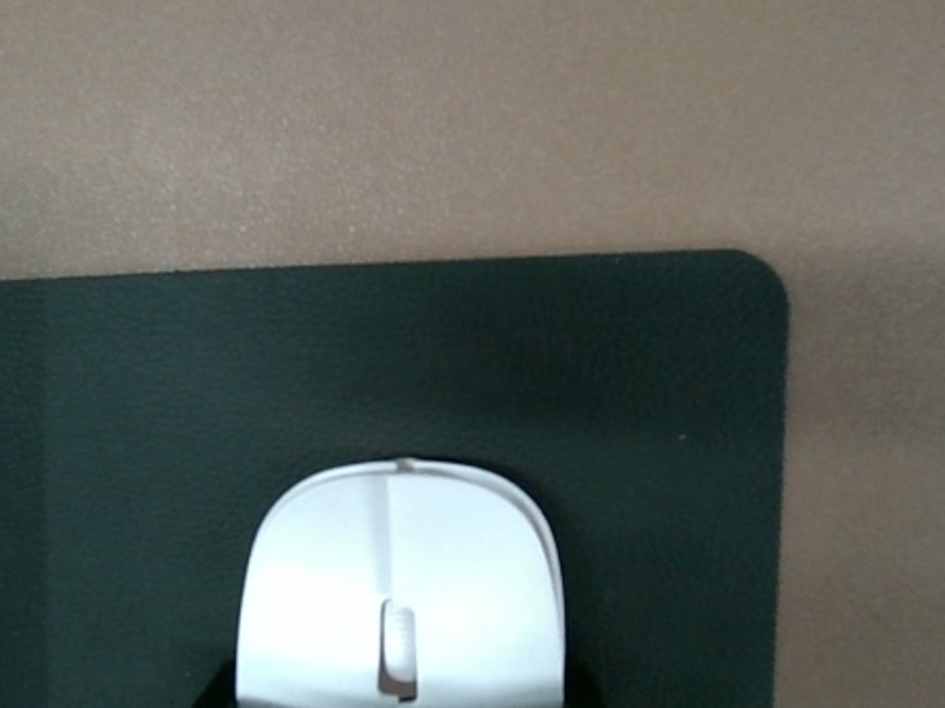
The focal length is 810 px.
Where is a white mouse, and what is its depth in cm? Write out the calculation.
Pixel: (400, 646)
Endpoints: (237, 690), (561, 687)
Apparent size = √((561 - 237)² + (690 - 687)²) = 324 px
Physical size ≈ 5.3 cm
Distance from the camera = focal length · physical size / apparent size = 810 · 5.3 / 324 = 13.2 cm
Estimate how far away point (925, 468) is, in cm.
14.2
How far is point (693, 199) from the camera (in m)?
0.137
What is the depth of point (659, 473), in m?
0.144
